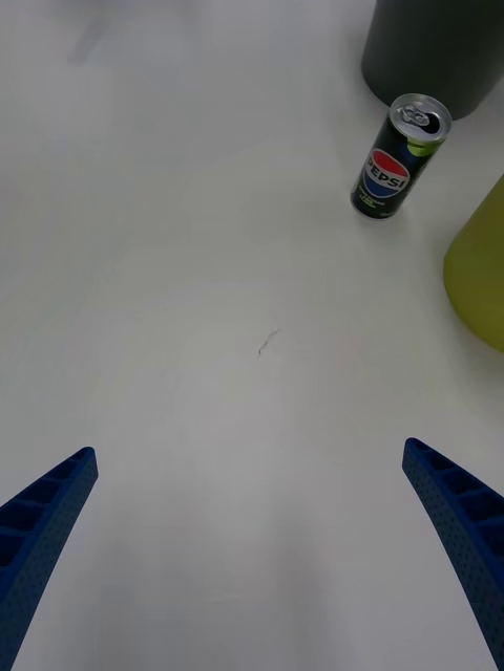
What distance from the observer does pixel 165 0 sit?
0.486 m

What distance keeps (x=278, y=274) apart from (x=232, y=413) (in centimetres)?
13.6

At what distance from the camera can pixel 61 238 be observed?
357mm

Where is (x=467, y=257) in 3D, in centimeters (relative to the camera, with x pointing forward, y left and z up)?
(36.0, -19.3, 7.2)

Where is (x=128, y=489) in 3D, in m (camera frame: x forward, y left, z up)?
(0.296, 0.086, -0.109)

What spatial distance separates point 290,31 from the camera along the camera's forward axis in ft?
1.650

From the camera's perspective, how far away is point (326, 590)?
29.4 cm

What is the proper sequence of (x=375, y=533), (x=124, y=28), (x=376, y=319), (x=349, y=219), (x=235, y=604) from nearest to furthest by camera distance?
1. (x=235, y=604)
2. (x=375, y=533)
3. (x=376, y=319)
4. (x=349, y=219)
5. (x=124, y=28)

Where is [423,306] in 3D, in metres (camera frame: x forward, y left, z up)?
(0.388, -0.166, 0.030)

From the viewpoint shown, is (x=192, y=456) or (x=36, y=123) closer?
(x=192, y=456)

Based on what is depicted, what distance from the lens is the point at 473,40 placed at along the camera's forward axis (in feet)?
1.276

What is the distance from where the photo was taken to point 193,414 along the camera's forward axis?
32.2cm

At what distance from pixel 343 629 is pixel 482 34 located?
20.57 inches

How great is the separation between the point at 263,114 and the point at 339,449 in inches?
14.09

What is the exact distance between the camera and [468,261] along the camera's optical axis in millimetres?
358

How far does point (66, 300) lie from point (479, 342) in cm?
36.9

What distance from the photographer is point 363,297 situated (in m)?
0.384

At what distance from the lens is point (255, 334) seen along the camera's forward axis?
35.5cm

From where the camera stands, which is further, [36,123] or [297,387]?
[36,123]

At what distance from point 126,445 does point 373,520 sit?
197mm

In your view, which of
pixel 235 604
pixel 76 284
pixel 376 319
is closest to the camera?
pixel 235 604

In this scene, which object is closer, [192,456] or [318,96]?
[192,456]

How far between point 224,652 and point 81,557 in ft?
0.376
